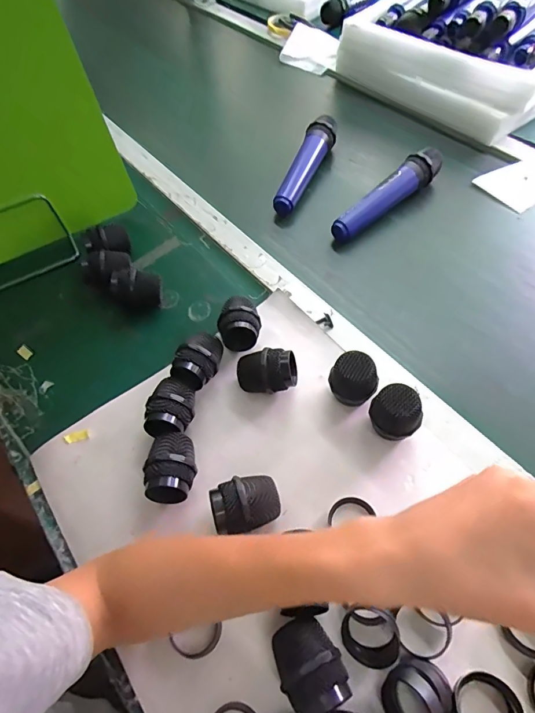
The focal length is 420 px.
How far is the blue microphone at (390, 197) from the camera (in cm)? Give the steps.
Edge pixels: (336, 243), (438, 152)
True span across the view ≈ 19.3 cm
Apparent span = √((438 - 336)² + (243 - 152)²) = 137 px
Distance = focal length · true span / apparent span = 420 · 19.3 / 137 = 59.2 cm
